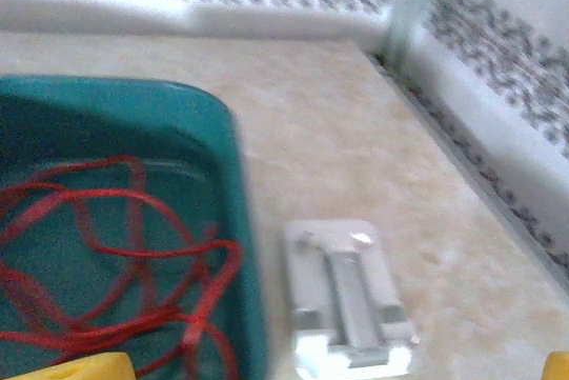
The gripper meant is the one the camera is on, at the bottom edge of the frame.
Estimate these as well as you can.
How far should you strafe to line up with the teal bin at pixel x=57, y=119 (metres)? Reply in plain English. Relative to the jaws, the side-to-side position of the teal bin at pixel x=57, y=119 is 0.175 m to the left.
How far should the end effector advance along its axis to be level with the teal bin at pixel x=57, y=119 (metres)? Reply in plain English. The gripper's remaining advance to be level with the teal bin at pixel x=57, y=119 is 0.190 m.
